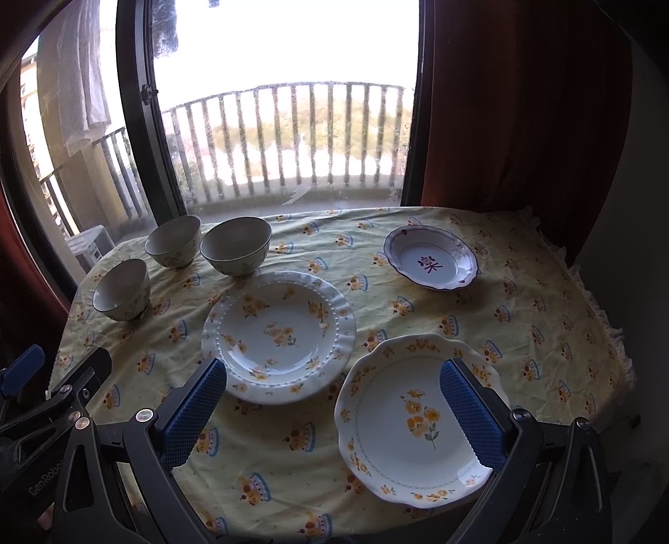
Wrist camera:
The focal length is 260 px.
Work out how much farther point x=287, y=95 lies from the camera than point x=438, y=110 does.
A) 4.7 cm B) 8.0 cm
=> B) 8.0 cm
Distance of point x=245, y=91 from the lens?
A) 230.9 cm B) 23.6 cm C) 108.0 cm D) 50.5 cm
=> D) 50.5 cm
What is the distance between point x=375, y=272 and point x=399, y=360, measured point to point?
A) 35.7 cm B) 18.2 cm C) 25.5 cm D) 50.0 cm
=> B) 18.2 cm
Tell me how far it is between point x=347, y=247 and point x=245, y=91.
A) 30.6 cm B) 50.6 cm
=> B) 50.6 cm
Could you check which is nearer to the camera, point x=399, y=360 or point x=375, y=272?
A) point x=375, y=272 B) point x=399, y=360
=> B) point x=399, y=360
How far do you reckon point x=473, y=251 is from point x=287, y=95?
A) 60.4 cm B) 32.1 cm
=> A) 60.4 cm
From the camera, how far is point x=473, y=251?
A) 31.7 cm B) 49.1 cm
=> B) 49.1 cm
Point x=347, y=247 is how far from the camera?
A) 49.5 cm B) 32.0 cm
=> A) 49.5 cm
